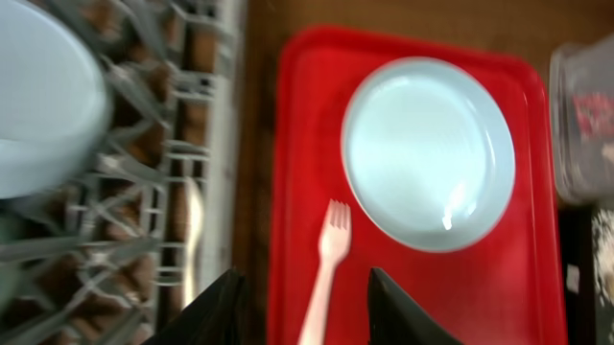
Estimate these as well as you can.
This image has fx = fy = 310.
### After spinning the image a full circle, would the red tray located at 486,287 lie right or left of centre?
right

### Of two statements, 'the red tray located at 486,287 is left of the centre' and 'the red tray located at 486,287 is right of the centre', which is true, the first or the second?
the second

